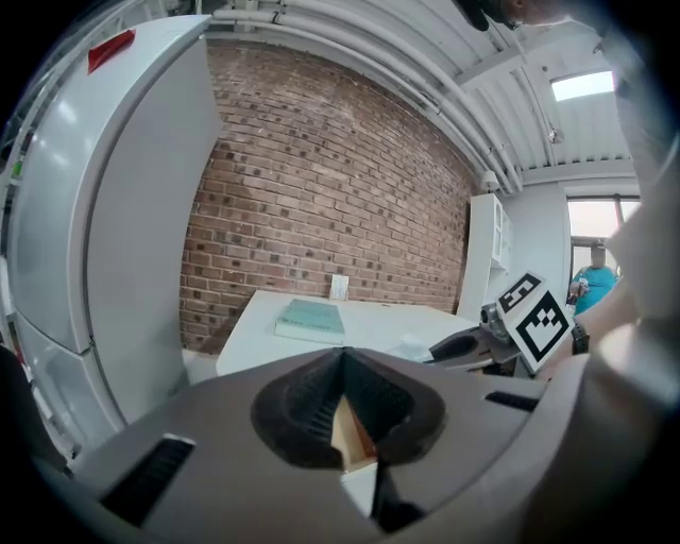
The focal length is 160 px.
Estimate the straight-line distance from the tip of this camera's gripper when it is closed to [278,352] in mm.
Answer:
244

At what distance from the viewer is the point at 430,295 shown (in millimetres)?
1255

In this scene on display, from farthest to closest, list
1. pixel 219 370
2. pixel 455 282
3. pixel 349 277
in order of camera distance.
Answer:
1. pixel 455 282
2. pixel 349 277
3. pixel 219 370

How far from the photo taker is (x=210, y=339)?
2.111ft

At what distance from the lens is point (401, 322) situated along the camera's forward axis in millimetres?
653

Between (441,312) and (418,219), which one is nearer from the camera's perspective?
(441,312)

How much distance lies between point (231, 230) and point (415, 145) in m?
1.467

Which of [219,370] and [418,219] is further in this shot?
[418,219]

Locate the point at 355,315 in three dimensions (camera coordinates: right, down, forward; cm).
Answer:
(6.0, 17.7, 65.0)

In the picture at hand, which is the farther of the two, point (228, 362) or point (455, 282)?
point (455, 282)

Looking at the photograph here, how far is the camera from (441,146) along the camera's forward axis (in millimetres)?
1186

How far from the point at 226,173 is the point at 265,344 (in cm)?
79.8

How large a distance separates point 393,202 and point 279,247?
2.561 feet

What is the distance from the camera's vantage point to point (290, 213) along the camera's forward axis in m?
0.755

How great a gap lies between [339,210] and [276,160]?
425 millimetres

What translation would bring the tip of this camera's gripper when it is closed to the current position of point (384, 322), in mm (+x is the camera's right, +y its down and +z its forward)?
(167, 150, 512)

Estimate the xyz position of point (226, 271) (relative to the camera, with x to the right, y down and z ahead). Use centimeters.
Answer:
(-53.6, -0.4, 66.2)

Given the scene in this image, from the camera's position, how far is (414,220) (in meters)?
1.095

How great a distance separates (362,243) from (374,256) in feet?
0.378

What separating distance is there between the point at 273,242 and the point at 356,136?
84.4cm

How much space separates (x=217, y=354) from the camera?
0.659 m

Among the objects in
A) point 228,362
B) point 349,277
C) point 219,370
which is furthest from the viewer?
point 349,277

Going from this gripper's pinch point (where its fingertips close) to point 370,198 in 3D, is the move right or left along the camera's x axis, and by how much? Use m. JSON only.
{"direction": "right", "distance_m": 0.172}

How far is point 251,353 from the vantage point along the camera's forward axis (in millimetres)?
258

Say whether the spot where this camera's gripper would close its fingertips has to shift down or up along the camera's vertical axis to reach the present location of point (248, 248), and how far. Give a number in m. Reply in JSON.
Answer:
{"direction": "up", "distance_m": 0.168}

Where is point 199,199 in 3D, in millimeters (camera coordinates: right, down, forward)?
(-664, -344, 568)

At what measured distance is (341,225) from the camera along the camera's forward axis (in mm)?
874
